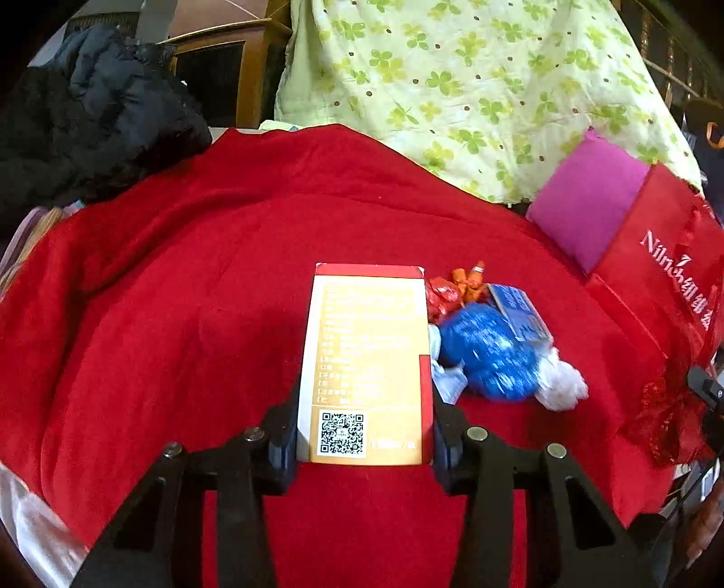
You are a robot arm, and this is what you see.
Query: How wide is the box at (365,392), for grasping purposes in millimetres? Roughly is fine. Just the number.
Result: 45
Query: Given the box at (365,392) and the pink cushion, return the one farther from the camera.
Result: pink cushion
Query: please estimate depth for the red blanket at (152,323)
Answer in millimetres. Roughly is fine. Just the number.
Result: 216
